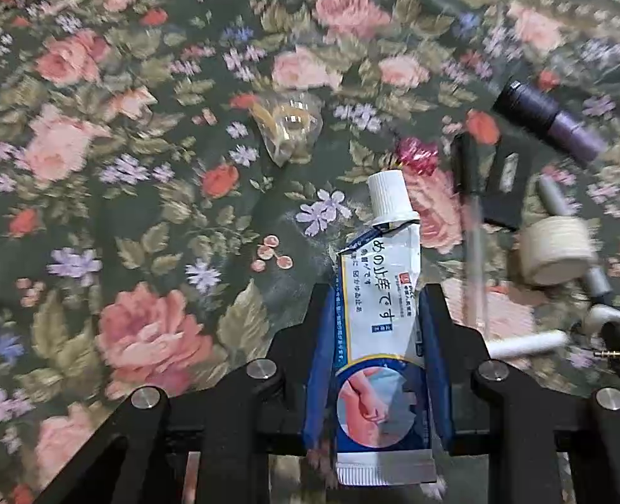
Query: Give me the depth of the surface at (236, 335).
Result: about 15.9 cm
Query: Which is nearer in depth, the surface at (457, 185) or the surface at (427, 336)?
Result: the surface at (427, 336)
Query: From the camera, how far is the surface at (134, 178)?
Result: about 19.4 cm
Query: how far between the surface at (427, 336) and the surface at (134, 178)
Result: about 17.0 cm
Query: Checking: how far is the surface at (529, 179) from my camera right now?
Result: about 20.3 cm
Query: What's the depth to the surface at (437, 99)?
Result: about 23.0 cm
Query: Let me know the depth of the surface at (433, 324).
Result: about 9.7 cm
